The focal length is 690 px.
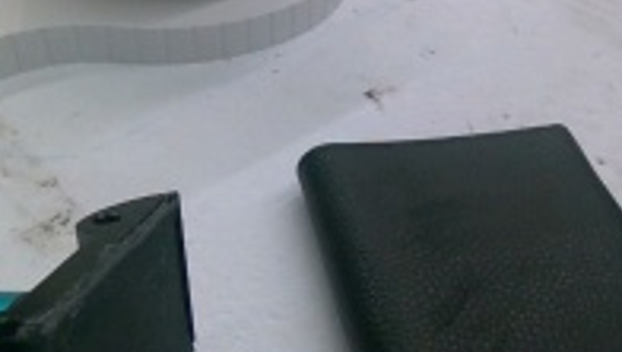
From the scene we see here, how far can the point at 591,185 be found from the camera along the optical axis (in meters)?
0.209

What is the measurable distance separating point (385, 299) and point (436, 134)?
0.093 m

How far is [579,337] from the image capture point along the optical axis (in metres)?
0.168

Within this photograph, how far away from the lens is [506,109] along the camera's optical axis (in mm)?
264

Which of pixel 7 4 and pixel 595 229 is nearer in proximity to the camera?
pixel 595 229

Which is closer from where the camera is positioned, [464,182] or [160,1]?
[464,182]

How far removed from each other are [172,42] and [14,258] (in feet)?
0.336

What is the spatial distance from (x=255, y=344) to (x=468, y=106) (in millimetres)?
131

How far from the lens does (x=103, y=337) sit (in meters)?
0.076

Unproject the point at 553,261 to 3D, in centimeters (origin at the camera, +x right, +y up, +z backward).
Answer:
(6.8, -2.4, -18.6)

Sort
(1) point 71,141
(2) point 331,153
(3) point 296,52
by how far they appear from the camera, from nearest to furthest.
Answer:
(2) point 331,153, (1) point 71,141, (3) point 296,52

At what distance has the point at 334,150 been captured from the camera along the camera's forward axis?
0.214m

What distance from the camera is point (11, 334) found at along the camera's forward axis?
6.6 cm

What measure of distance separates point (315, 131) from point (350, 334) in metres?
0.092

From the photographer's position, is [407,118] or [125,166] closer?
[125,166]

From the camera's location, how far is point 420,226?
0.193 m

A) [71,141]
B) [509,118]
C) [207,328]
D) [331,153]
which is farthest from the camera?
[509,118]

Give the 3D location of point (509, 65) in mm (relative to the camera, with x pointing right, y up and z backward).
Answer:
(84, 47, -285)

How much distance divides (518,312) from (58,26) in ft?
0.622

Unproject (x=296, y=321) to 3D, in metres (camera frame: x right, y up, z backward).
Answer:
(-0.004, -0.041, -0.191)

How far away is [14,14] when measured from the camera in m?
0.265

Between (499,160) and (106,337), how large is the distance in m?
0.163

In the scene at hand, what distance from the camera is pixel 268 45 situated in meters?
0.282
